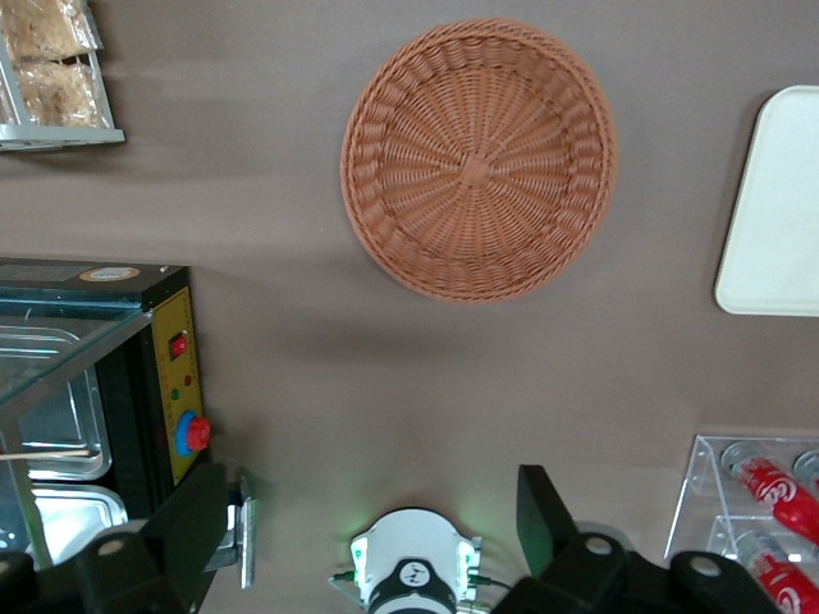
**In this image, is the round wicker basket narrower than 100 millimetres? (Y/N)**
N

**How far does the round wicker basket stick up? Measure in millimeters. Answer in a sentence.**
It's 61 millimetres tall.

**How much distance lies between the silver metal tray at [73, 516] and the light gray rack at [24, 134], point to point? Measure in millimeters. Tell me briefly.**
Roughly 458 millimetres in a straight line.

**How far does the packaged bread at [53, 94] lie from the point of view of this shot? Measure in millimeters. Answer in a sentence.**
The camera is 519 millimetres from the packaged bread at [53, 94].

